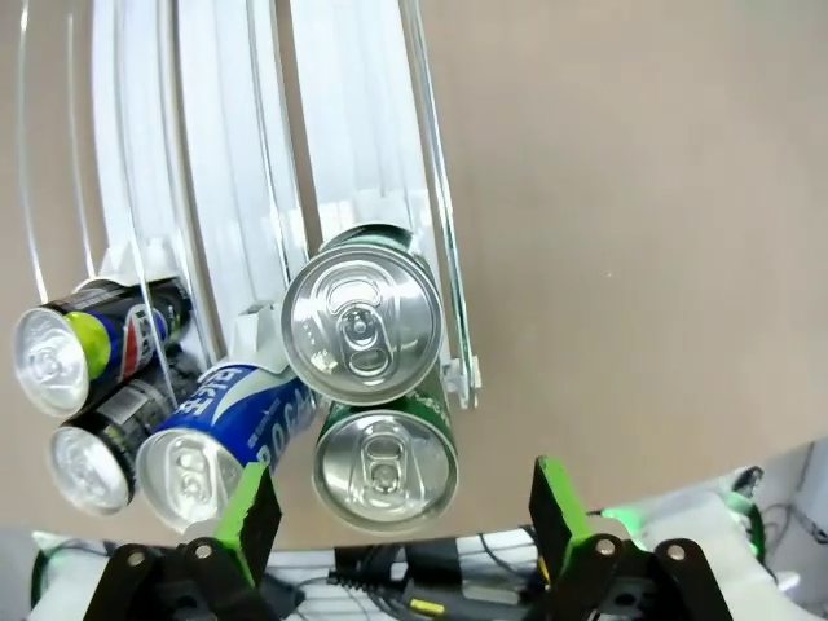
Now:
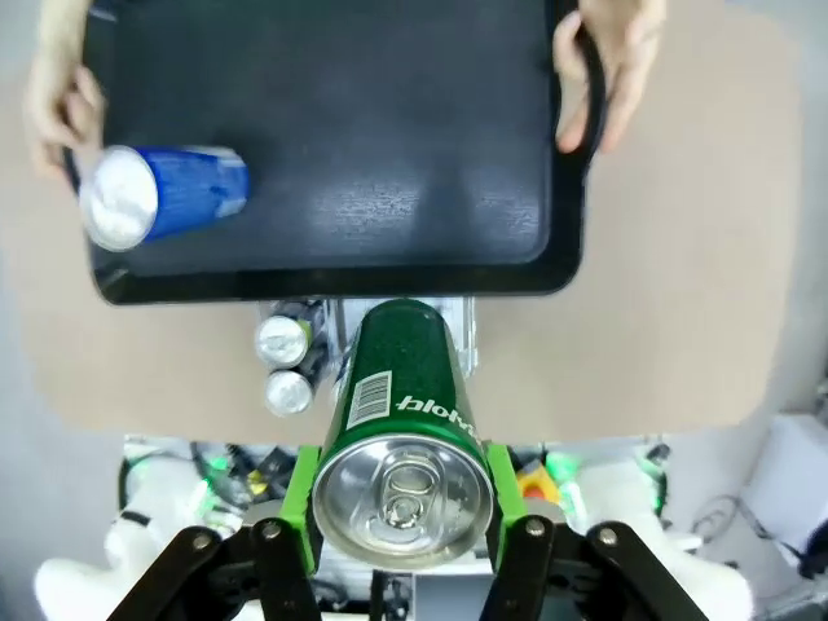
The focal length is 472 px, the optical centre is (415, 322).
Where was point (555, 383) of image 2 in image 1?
[622, 402]
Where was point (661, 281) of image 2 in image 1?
[765, 200]
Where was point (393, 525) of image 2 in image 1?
moved
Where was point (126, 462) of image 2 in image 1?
[41, 555]
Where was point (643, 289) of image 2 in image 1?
[743, 214]
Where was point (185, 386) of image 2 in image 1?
[38, 457]
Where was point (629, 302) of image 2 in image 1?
[725, 239]
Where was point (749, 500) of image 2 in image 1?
[806, 506]
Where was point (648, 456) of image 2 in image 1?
[736, 486]
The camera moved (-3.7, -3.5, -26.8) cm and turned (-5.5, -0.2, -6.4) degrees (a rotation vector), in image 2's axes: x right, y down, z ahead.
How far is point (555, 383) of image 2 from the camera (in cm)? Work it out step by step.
Same point in image 1: (622, 402)
Lens distortion: too large to triangulate
Depth: about 58.0 cm
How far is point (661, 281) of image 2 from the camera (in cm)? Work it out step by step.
Same point in image 1: (765, 200)
Lens distortion: too large to triangulate
Depth: about 53.0 cm
